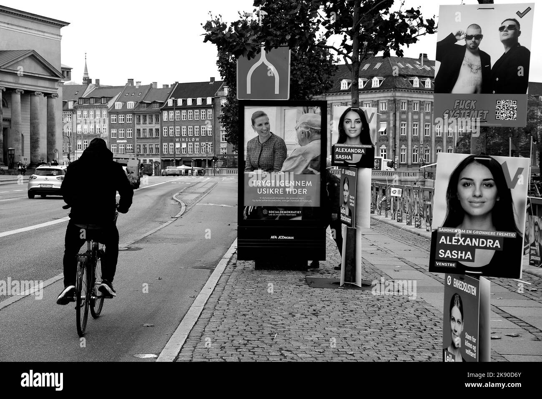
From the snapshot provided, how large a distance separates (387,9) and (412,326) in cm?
629

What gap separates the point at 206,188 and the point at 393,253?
3810 centimetres

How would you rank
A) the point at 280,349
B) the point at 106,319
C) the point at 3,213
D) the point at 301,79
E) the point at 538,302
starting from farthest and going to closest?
the point at 301,79, the point at 3,213, the point at 538,302, the point at 106,319, the point at 280,349

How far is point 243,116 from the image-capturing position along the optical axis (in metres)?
11.5

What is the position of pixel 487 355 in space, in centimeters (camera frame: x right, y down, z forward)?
(137, 98, 452)

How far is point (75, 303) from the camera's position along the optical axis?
8758 mm

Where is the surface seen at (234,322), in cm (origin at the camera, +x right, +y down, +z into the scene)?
(-39, 134, 780)

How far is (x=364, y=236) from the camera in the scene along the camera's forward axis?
19500 mm

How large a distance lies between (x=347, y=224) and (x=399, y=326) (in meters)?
3.17

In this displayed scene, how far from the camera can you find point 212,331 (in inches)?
289

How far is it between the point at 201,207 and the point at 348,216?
20756 mm

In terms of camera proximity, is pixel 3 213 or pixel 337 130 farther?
pixel 3 213

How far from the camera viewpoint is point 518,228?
4.62 m

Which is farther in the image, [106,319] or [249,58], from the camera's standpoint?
[249,58]

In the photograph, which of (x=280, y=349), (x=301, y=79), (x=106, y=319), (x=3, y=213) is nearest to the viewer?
(x=280, y=349)

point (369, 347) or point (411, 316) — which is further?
point (411, 316)

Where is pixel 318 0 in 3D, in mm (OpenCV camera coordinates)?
(707, -2974, 10703)

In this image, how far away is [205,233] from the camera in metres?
19.5

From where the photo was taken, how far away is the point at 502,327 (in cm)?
792

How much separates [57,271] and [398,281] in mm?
5370

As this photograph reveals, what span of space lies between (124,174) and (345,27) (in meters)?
5.45

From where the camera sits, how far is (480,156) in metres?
4.65

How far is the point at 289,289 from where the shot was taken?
10.3 meters
